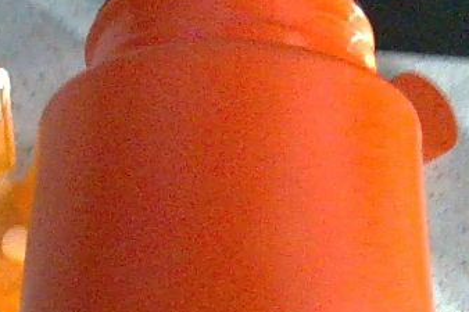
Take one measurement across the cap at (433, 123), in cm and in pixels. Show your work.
Actual size ≈ 5.0 cm
Edges: (412, 72), (446, 152)
Apparent size = √((446 - 412)² + (152 - 72)²) = 87 px
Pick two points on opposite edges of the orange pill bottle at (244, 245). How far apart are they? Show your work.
Actual size ≈ 4.6 cm
Edges: (28, 245), (428, 245)
Apparent size = 428 - 28 = 400 px
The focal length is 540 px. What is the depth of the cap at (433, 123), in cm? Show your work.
Distance = focal length · actual size / apparent size = 540 · 5.0 / 87 = 31.0 cm
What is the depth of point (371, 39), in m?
0.075
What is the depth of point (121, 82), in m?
0.055
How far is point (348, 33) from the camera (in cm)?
6.9
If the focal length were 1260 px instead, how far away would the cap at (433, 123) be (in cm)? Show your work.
Distance = focal length · actual size / apparent size = 1260 · 5.0 / 87 = 72.4 cm
